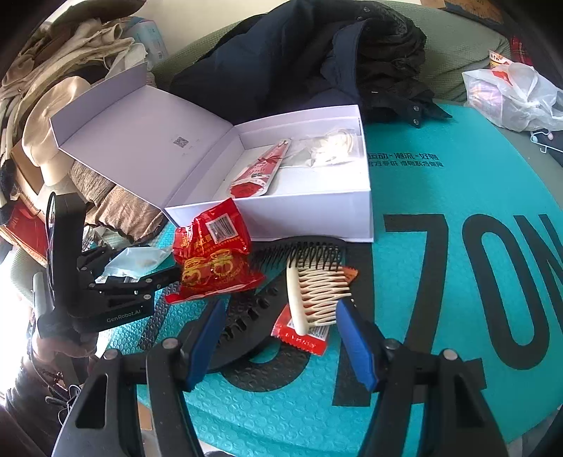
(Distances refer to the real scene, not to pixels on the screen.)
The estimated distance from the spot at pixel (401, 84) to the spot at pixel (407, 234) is 0.333 m.
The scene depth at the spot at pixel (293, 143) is 0.342 m.
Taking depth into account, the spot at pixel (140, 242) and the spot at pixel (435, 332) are 0.407 m apart.
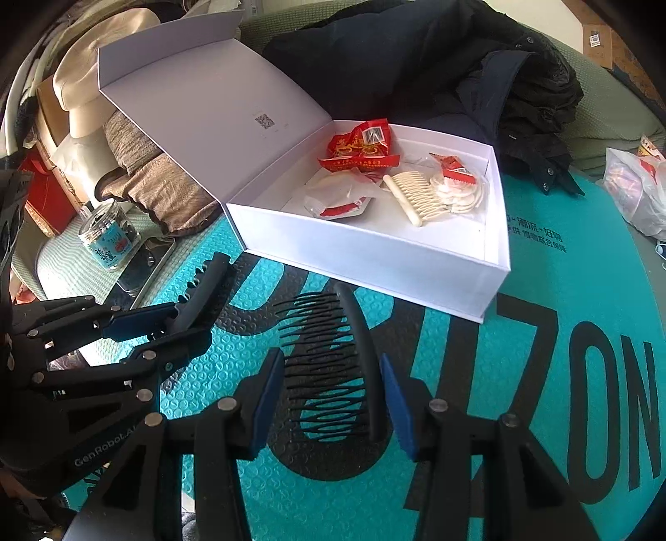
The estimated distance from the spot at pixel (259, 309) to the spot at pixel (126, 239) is 0.253 m.
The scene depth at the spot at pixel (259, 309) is 0.203 m.
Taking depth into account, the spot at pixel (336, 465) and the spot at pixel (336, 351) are 0.079 m apart.
